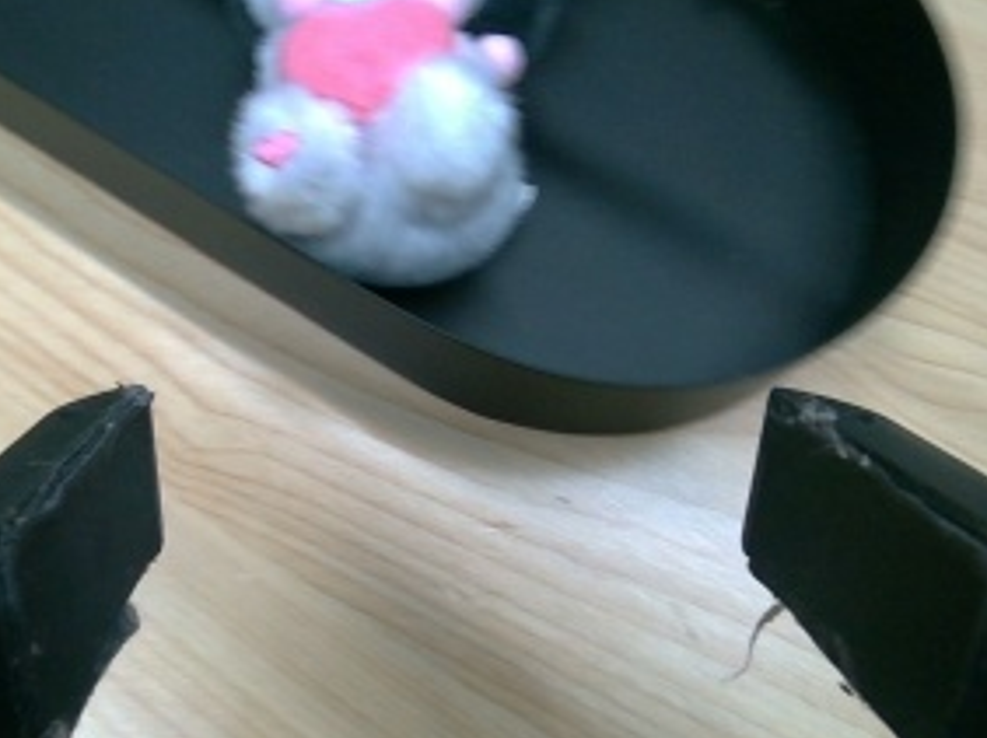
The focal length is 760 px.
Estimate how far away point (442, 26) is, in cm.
13.7
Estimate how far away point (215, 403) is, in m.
0.162
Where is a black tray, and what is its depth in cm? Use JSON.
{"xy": [740, 103], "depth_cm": 19.6}
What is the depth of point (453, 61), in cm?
13.3
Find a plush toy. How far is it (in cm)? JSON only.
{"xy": [379, 166], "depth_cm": 13.4}
